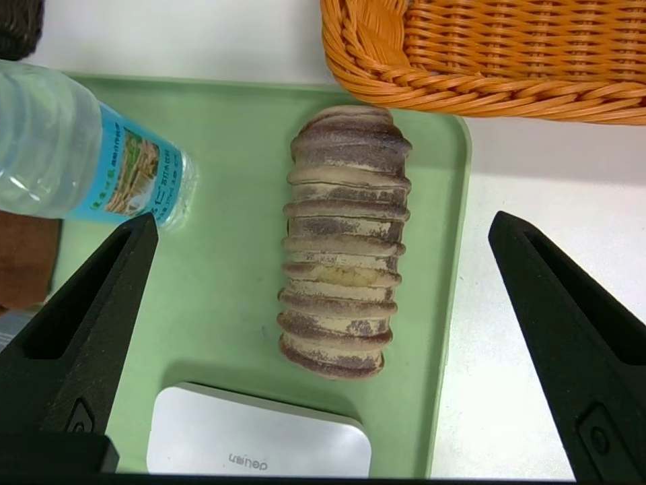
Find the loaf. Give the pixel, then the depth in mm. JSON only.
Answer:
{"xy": [344, 238], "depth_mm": 232}

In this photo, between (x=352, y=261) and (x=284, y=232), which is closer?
(x=352, y=261)

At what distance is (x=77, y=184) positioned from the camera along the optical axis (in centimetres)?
17.3

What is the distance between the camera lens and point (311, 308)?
0.766ft

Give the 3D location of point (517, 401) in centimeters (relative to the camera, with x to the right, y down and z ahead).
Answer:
(11.2, 9.2, 26.1)

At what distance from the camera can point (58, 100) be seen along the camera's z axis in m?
0.159

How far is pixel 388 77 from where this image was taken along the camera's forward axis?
192 mm

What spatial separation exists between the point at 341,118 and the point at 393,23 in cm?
6.5

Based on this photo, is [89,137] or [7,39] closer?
[89,137]

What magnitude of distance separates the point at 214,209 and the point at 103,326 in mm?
204

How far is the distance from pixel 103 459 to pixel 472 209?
0.825 feet

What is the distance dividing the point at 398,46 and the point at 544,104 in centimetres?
10.6

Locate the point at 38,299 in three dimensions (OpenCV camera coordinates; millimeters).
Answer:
(-185, 37, 268)

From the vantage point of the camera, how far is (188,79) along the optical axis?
0.942 ft

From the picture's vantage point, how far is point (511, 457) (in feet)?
0.849

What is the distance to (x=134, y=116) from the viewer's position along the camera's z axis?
295 millimetres

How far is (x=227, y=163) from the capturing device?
11.30 inches

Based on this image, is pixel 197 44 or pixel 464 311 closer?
pixel 464 311
